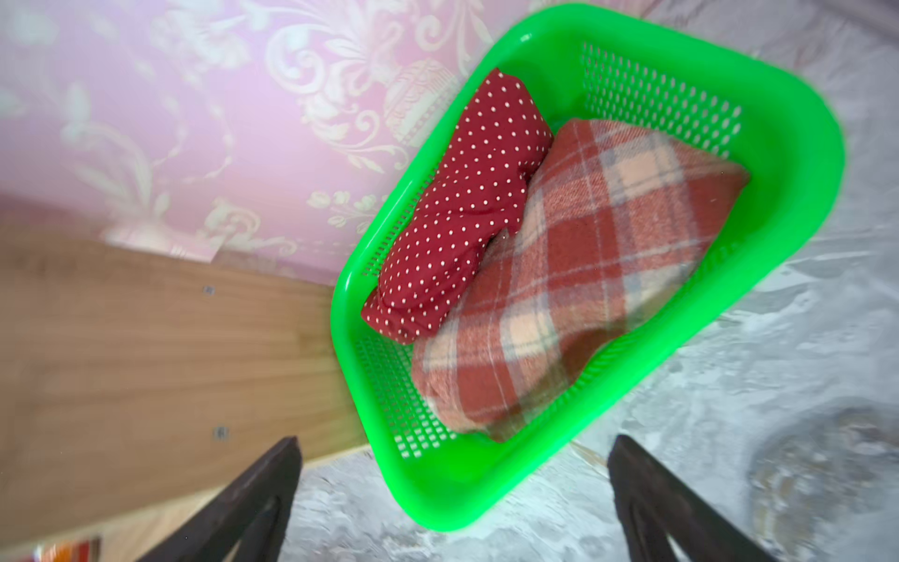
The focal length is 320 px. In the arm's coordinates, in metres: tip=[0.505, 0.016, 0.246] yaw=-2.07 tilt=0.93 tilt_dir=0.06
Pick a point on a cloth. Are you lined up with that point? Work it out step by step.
Cloth: pixel (632, 197)
Where the gripper would land, going straight down: (575, 414)
Gap right in the picture ≈ 0.049 m
Gap up in the picture ≈ 0.132 m
Picture right, in the arm's axes = (cos(yaw), sin(yaw)) = (cos(-2.07), sin(-2.07)) = (-0.479, -0.878)
Picture up, in the arm's axes = (-sin(yaw), cos(yaw)) = (0.878, -0.479)
Move = gap right * picture right + gap up * picture up = 0.049 * (-0.479, -0.878) + 0.132 * (0.878, -0.479) = (0.092, -0.106) m
Goal = tip + move = (0.505, 0.016) + (0.092, -0.106) = (0.597, -0.090) m
Length of the move = sqrt(0.092^2 + (-0.106)^2) = 0.140 m
Lined up (within 0.02 m)? 0.140 >= 0.02, so no
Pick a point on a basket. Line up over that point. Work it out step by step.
Basket: pixel (600, 65)
Where the gripper would land, going straight down: (575, 414)
Gap right in the picture ≈ 0.042 m
Gap up in the picture ≈ 0.249 m
Picture right, in the arm's axes = (cos(yaw), sin(yaw)) = (cos(-2.07), sin(-2.07)) = (-0.479, -0.878)
Picture up, in the arm's axes = (-sin(yaw), cos(yaw)) = (0.878, -0.479)
Move = gap right * picture right + gap up * picture up = 0.042 * (-0.479, -0.878) + 0.249 * (0.878, -0.479) = (0.199, -0.156) m
Goal = tip + move = (0.505, 0.016) + (0.199, -0.156) = (0.704, -0.140) m
Length of the move = sqrt(0.199^2 + (-0.156)^2) = 0.253 m
Lined up before the move (within 0.02 m)? 0.253 >= 0.02, so no
